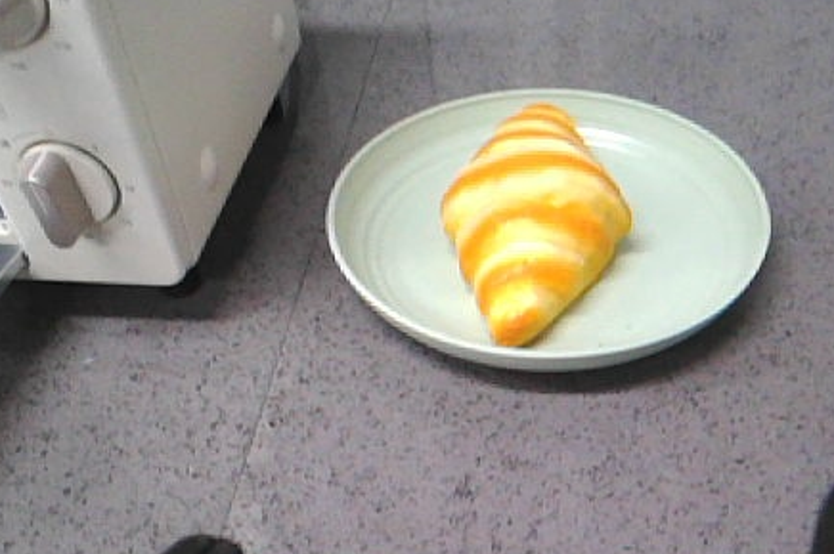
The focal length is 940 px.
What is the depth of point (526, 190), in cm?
39.7
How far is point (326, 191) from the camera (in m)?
0.481
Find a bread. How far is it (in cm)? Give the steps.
Location: (538, 218)
Opposite edges: (462, 268), (605, 172)
Apparent size = √((605 - 462)² + (268 - 172)²) = 172 px
Real size ≈ 7.4 cm
Distance from the camera = focal length × real size / apparent size = 940 × 7.4 / 172 = 40.4 cm
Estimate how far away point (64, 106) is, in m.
0.328
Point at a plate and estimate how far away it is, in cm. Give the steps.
Location: (691, 255)
Opposite edges: (328, 230), (769, 230)
Apparent size = 769 - 328 = 441 px
Real size ≈ 19.3 cm
Distance from the camera = focal length × real size / apparent size = 940 × 19.3 / 441 = 41.1 cm
